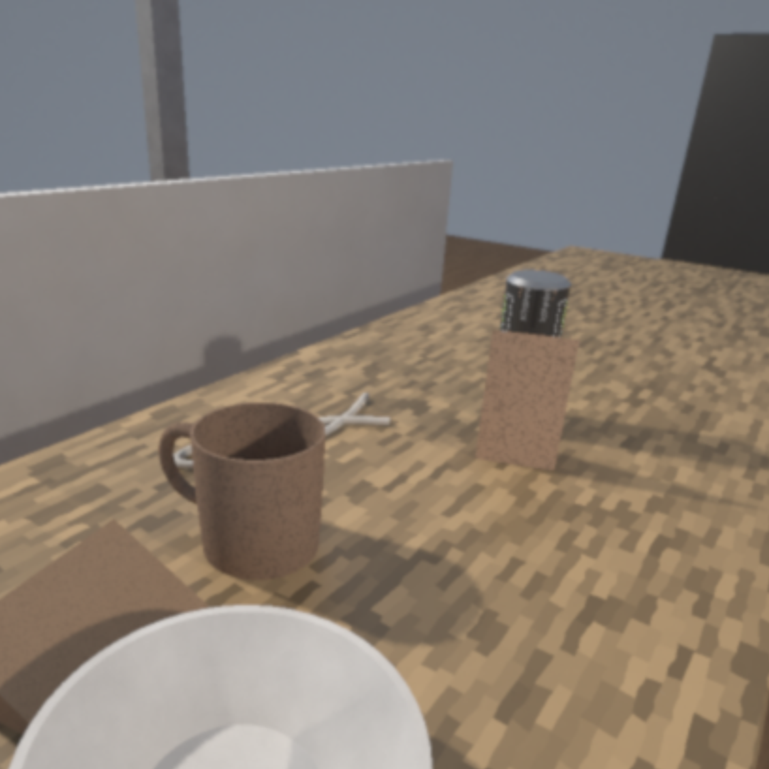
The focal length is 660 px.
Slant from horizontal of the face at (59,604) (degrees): 32
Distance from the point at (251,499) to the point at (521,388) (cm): 24
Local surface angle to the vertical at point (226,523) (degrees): 2
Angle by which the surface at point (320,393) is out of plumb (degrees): 90
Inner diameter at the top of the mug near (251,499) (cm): 8
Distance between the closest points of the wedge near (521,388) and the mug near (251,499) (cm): 16
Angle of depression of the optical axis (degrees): 22
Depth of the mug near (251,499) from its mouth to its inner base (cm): 8
